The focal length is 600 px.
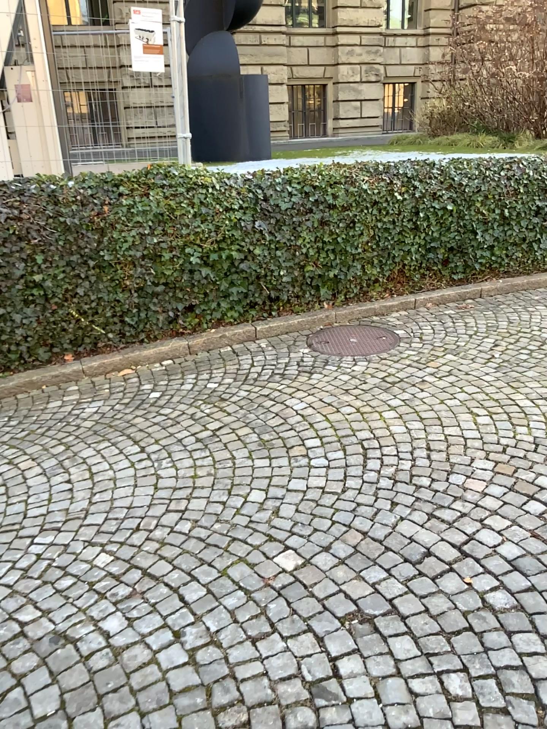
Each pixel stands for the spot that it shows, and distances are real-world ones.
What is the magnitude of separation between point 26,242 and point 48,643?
3.16m

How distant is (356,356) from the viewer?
15.0ft

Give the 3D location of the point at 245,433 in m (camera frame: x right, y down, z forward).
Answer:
(-0.16, 0.45, 3.60)

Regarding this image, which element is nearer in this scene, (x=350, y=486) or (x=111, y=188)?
(x=350, y=486)

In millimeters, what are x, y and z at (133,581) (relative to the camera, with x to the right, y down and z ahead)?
(-563, 913, 2459)

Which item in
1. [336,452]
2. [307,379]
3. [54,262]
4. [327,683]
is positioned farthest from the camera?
[54,262]

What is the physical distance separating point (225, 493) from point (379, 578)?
3.11 feet

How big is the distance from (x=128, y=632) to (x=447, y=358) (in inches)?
119

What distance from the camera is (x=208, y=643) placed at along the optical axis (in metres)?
2.12

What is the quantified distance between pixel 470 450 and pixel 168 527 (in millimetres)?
1614

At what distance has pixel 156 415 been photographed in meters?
3.91

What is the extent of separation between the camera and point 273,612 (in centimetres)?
224

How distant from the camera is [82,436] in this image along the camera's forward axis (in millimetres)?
3742

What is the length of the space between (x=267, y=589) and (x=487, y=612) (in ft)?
2.66

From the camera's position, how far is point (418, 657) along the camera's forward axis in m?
2.01

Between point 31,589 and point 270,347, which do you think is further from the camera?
point 270,347

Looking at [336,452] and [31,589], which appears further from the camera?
[336,452]

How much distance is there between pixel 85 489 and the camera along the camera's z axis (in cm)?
315

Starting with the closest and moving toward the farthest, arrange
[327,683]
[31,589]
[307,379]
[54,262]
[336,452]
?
1. [327,683]
2. [31,589]
3. [336,452]
4. [307,379]
5. [54,262]

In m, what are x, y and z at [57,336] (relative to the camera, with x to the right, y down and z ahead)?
(-1.68, -0.16, 4.71)

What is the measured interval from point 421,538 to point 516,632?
56 cm

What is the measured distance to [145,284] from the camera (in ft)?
16.0

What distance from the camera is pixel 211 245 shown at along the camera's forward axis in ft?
16.3
